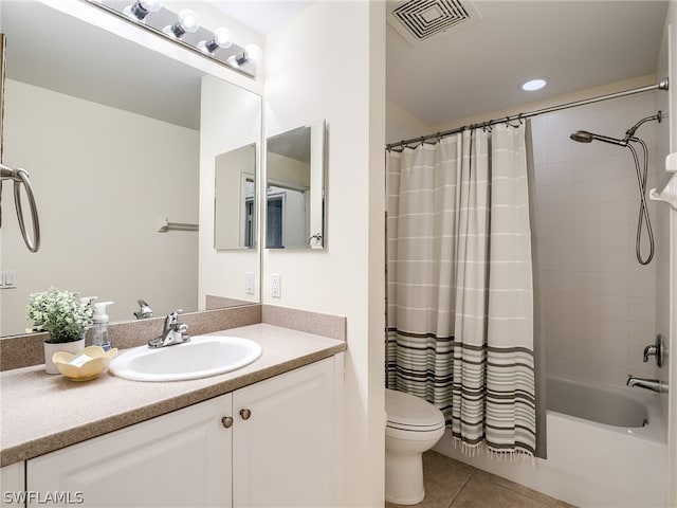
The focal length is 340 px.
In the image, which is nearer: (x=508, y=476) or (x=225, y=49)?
(x=225, y=49)

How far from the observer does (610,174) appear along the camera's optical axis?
2340 millimetres

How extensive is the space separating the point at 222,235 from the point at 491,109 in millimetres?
2371

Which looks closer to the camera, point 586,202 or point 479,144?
point 479,144

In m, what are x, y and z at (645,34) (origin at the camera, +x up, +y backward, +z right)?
(1.18, -1.80, 1.65)

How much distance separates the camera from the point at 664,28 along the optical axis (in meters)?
1.72

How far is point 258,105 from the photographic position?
1792mm

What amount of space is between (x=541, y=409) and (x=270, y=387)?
1505 millimetres

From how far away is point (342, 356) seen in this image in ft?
4.56

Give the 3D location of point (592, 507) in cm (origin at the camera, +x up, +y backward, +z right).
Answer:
(-125, -166, 126)

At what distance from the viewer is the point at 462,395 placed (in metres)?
1.91

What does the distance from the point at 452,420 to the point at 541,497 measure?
0.54 meters

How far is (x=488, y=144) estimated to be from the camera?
6.39ft

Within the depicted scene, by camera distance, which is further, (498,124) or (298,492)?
(498,124)

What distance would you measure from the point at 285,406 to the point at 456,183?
1.59 meters

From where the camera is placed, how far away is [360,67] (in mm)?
1376

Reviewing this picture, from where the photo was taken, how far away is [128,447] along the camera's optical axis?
2.61 feet

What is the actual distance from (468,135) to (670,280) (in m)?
1.18

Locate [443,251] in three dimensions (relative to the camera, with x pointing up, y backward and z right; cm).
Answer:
(2, -207, 65)

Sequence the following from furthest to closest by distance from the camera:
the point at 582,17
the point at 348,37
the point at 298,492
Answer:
the point at 582,17
the point at 348,37
the point at 298,492

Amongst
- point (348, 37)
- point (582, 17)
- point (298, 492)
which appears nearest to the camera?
point (298, 492)

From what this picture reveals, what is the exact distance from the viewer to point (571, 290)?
2.49 meters

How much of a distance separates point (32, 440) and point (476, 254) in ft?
6.18
